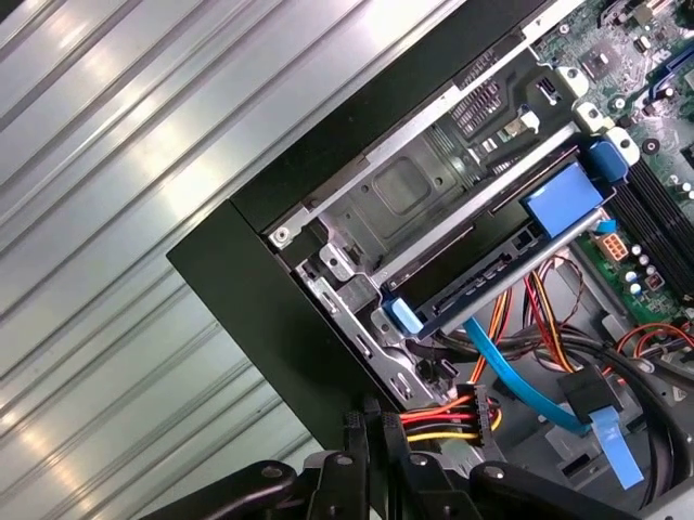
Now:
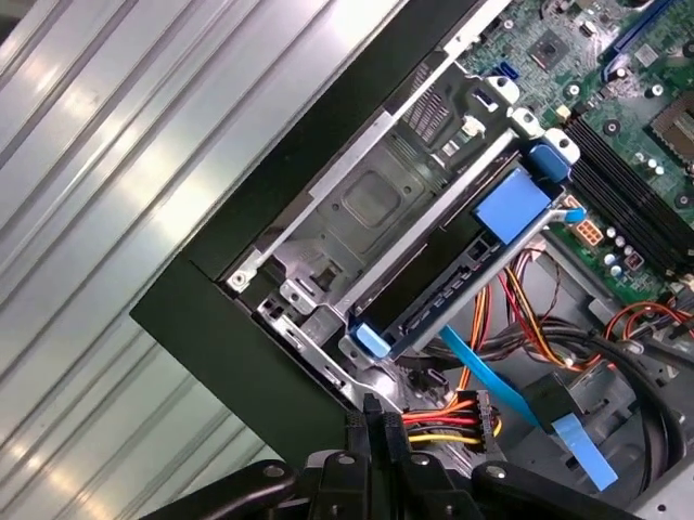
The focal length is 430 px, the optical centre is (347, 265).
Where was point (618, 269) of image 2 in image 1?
[638, 287]
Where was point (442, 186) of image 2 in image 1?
[475, 182]
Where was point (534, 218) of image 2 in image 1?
[582, 216]
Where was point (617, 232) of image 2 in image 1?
[642, 250]
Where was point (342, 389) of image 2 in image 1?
[369, 361]
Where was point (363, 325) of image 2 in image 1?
[399, 299]
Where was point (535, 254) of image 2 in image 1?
[558, 261]
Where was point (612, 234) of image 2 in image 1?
[637, 252]
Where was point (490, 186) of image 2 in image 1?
[544, 178]
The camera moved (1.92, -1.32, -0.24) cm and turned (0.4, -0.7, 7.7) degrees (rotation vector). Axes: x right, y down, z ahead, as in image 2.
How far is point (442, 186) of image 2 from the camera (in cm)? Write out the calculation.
In image 1: (475, 182)
Lens distortion: small
Corrected for the turn = (475, 182) rotated by (-0.4, 0.7, -7.7) degrees = (468, 168)
Shift in x = 468 - 442 = 26 px
Pixels from centre = 468 - 347 = 121 px
Depth = (focal length × move right - pixels from centre × move ahead) / shift = (430 × 1.92 - 121 × (-0.24)) / 26 = (825.6 - (-29.04)) / 26 = 854.64 / 26 = 32.9 cm
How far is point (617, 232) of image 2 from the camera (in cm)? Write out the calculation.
In image 1: (642, 250)
Lens distortion: small
Corrected for the turn = (642, 250) rotated by (-0.4, 0.7, -7.7) degrees = (645, 213)
Shift in x = 645 - 617 = 28 px
Pixels from centre = 645 - 347 = 298 px
Depth = (focal length × move right - pixels from centre × move ahead) / shift = (430 × 1.92 - 298 × (-0.24)) / 28 = (825.6 - (-71.52)) / 28 = 897.12 / 28 = 32.0 cm
